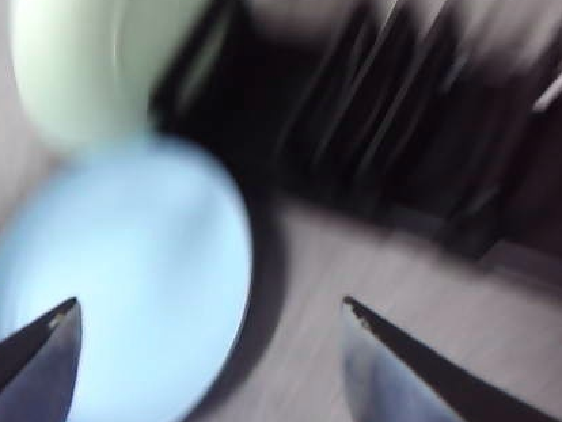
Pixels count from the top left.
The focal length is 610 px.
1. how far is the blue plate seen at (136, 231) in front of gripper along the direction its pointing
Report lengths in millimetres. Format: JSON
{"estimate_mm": 262}
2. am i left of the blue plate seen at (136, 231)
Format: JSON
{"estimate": false}
